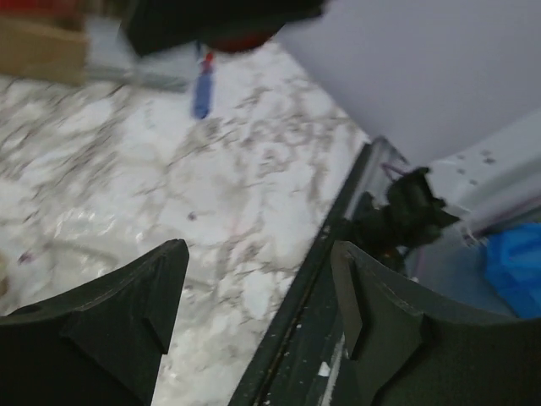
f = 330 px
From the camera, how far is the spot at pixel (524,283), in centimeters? 66.0 centimeters
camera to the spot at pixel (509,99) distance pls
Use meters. 0.589 meters
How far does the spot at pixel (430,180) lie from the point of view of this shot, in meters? 0.406 meters
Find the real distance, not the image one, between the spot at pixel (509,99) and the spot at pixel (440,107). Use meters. 0.111 meters
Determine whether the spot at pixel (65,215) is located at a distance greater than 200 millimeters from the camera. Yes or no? yes
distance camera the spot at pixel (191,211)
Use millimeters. 368 millimeters
